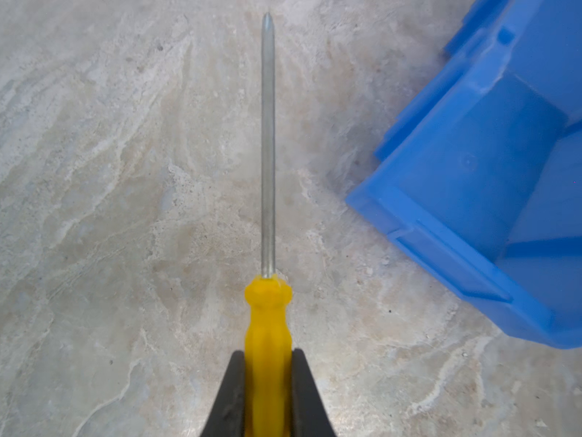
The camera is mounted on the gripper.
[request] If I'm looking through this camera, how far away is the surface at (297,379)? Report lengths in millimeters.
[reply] 73 millimeters
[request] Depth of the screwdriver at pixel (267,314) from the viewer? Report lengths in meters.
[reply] 0.086 meters
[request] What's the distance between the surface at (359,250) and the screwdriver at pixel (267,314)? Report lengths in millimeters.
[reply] 143 millimeters
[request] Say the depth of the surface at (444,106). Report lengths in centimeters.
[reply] 12.5 centimeters
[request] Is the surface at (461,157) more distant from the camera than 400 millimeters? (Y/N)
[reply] N
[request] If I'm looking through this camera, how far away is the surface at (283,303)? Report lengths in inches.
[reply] 3.5 inches
